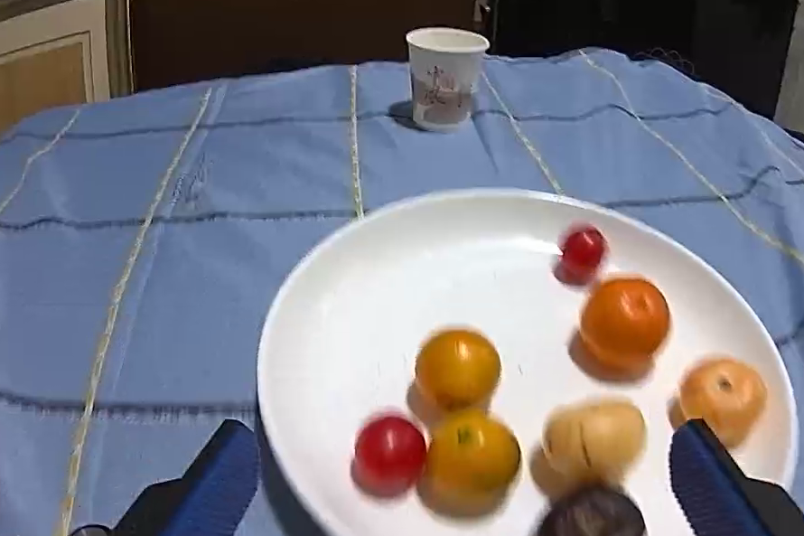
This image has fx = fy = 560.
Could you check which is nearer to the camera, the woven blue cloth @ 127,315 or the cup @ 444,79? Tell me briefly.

the woven blue cloth

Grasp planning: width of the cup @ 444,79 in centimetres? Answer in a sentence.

It's about 6.0 cm across.

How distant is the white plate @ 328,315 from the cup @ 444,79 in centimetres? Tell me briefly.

roughly 27.1 cm

